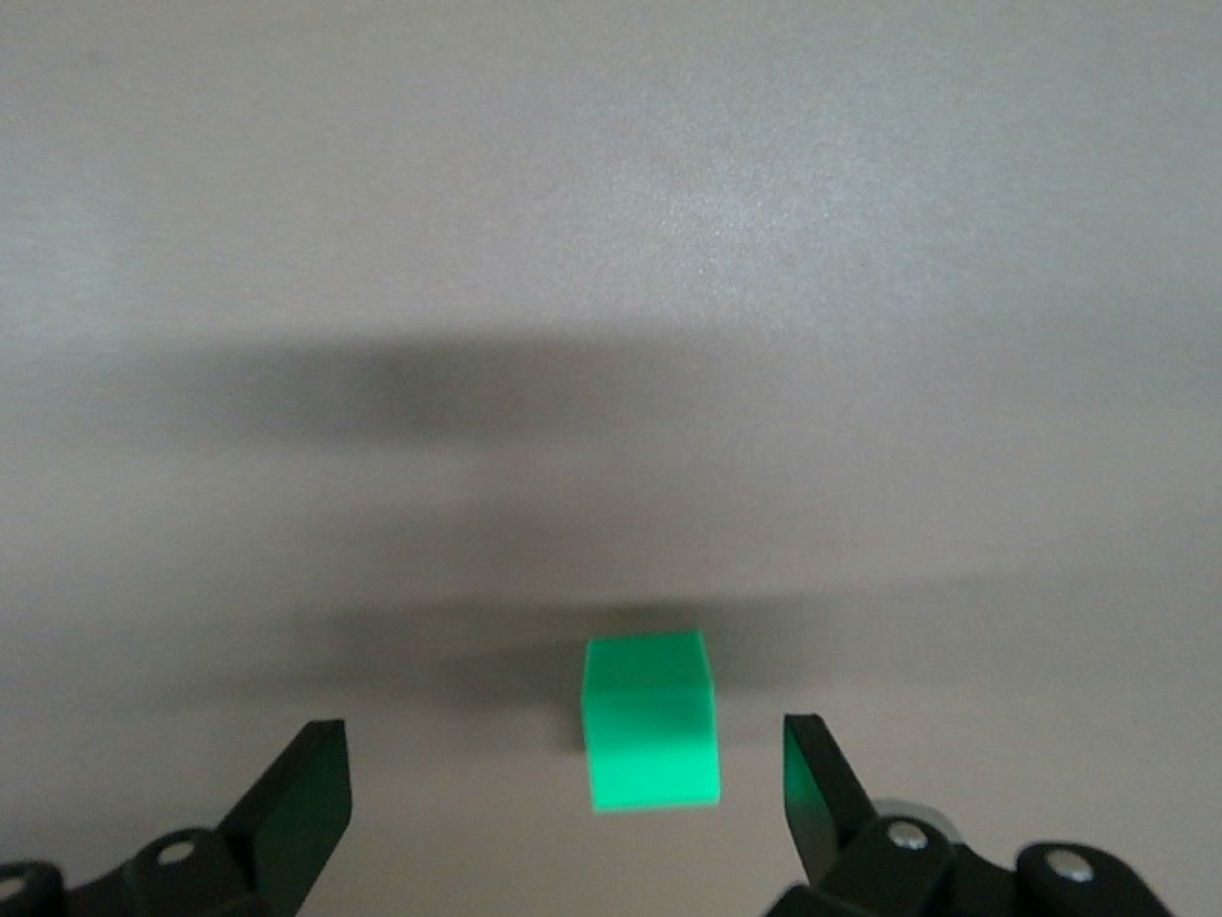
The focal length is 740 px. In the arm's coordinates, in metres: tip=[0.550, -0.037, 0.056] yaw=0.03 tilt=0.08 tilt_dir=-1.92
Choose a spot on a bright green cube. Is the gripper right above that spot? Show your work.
Bright green cube: at (646, 692)
Spot straight below the gripper: (584, 618)
Offset right in the image ~ 0.019 m
Offset up in the image ~ -0.009 m
Image right, in the arm's axes = (cos(yaw), sin(yaw)) = (cos(0.03), sin(0.03)) = (1.000, 0.030)
Image up, in the arm's axes = (-sin(yaw), cos(yaw)) = (-0.030, 1.000)
Move = offset right * image right + offset up * image up = 0.019 * (1.000, 0.030) + (-0.009) * (-0.030, 1.000) = (0.019, -0.008) m
Goal = tip + move = (0.550, -0.037) + (0.019, -0.008) = (0.569, -0.045) m
Distance to move = sqrt(0.019**2 + (-0.008)**2) = 0.021 m
Lined up (within 0.02 m)? 0.021 >= 0.02, so no
